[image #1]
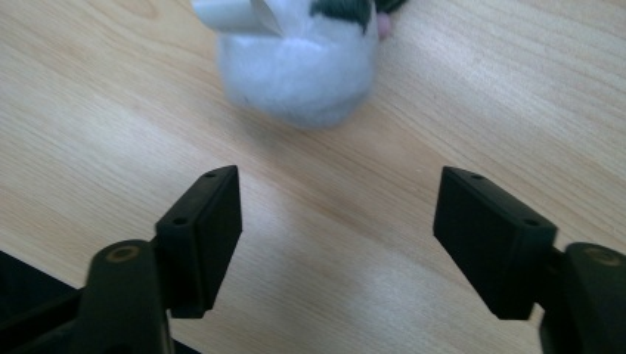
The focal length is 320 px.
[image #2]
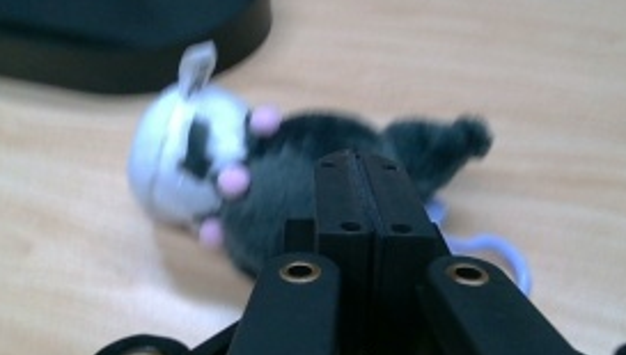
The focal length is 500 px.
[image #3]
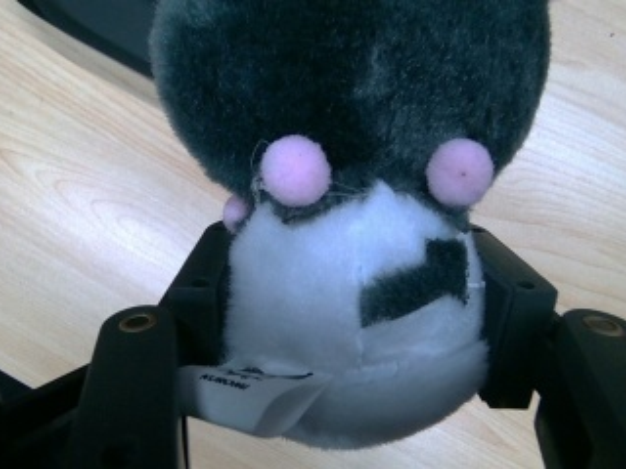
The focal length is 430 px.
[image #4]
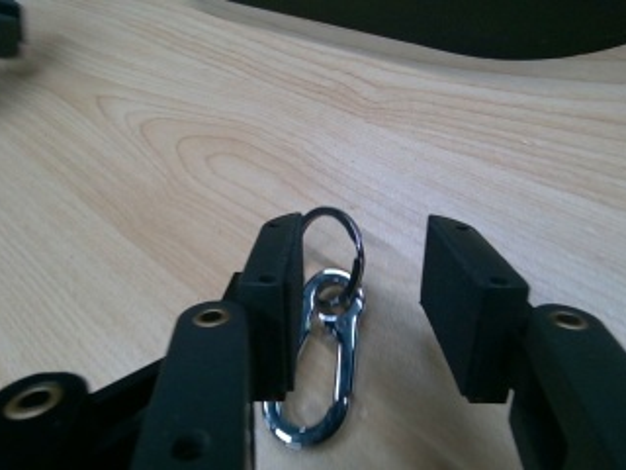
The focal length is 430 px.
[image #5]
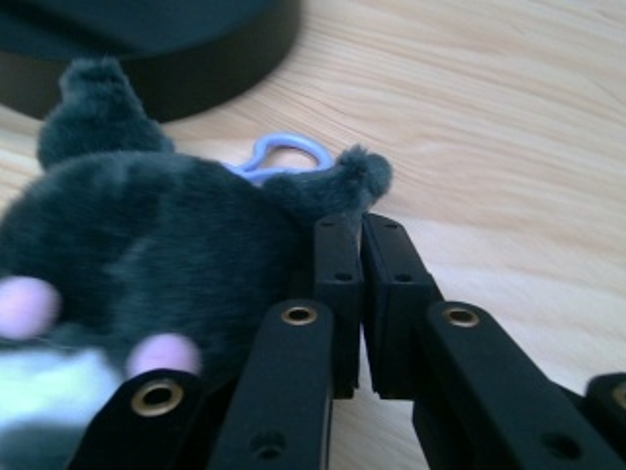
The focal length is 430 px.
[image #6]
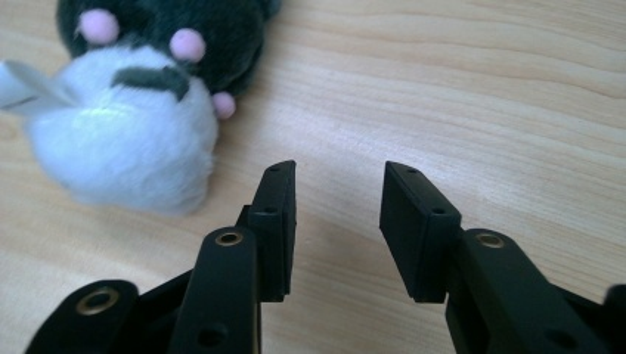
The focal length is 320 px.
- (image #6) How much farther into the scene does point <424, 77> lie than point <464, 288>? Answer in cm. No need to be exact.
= 8
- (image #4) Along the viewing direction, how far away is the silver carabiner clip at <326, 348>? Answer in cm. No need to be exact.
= 12
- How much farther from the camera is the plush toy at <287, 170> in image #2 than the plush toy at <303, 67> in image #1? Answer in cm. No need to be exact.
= 7
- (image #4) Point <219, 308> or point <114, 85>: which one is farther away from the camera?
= point <114, 85>
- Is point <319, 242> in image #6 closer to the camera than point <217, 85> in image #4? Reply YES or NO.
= YES.
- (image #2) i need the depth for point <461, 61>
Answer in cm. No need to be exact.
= 28
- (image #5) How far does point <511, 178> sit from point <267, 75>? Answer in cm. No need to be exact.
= 10
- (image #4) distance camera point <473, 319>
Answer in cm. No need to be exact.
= 7
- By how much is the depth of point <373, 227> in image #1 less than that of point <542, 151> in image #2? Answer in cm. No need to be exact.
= 8
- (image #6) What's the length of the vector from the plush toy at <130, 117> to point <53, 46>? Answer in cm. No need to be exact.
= 10
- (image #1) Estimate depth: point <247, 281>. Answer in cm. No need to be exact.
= 15
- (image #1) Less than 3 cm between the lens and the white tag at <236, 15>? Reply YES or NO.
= NO.
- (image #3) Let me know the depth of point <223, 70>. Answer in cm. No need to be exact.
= 7
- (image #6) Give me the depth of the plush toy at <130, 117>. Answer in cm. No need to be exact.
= 9
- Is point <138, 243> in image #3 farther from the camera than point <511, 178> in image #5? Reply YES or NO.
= YES.
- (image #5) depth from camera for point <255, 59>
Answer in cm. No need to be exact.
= 17
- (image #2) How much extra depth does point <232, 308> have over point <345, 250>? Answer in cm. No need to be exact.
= 10
